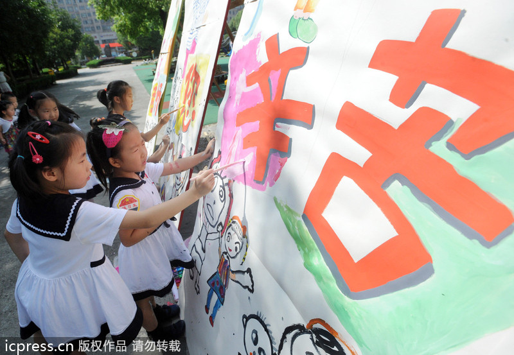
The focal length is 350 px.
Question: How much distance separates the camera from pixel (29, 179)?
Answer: approx. 104.1 centimeters

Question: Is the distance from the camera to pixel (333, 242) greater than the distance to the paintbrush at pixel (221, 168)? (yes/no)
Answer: no

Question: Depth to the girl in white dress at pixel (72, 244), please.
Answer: approx. 114.5 centimeters

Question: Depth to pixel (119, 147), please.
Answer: approx. 128.7 centimeters

